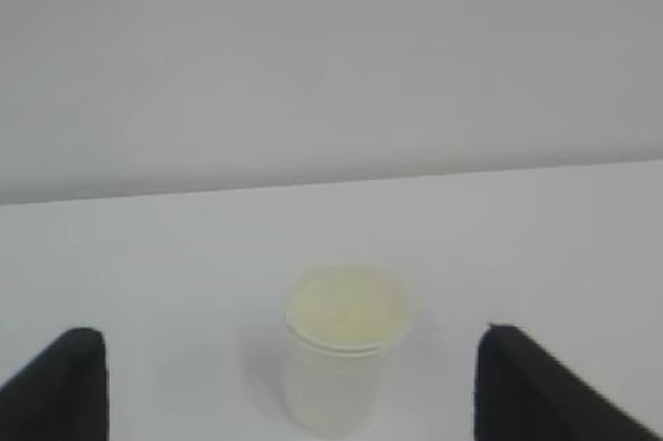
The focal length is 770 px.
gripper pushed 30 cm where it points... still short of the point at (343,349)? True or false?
False
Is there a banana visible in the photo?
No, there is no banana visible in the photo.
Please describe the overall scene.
The photo shows a plain white surface in front of a light grey background. A pale, cylindrical object with a yellowish top stands on the surface, and the dark tips of what appears to be a gripper enter from the lower left and lower right. The image is somewhat blurry.
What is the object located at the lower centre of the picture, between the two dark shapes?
It is a pale, roughly cylindrical container with a light yellowish top.
